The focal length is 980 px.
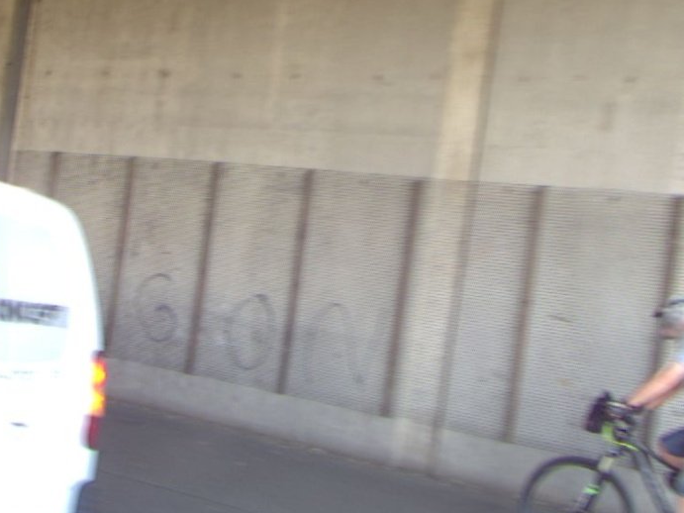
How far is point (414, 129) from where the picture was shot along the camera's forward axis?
8.65 m

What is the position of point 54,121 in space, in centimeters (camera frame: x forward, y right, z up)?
(1054, -316, 143)

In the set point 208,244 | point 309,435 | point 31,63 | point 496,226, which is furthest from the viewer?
point 31,63

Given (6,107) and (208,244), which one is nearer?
(208,244)

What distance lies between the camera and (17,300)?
3599 mm

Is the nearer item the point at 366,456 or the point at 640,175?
the point at 640,175

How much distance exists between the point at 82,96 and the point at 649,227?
5.97 meters

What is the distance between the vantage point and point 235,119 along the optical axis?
9485mm

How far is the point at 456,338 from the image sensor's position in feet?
27.2

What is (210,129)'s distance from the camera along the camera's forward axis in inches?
378

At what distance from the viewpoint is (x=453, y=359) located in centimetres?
829

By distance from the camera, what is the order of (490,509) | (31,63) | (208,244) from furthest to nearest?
(31,63) → (208,244) → (490,509)

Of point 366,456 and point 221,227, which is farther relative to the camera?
point 221,227

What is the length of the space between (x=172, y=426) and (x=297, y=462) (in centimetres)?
150

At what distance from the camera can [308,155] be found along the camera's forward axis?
29.8 feet

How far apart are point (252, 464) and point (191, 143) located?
11.1 feet

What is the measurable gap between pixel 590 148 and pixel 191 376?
4184 millimetres

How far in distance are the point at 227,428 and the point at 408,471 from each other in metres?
1.88

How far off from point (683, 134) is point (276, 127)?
11.7 feet

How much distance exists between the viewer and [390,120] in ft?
28.7

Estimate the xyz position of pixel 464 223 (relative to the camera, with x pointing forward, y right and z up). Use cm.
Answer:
(843, 102, 26)

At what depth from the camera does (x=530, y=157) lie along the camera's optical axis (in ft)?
26.9

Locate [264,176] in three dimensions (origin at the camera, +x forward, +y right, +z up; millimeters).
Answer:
(9283, -749, 728)
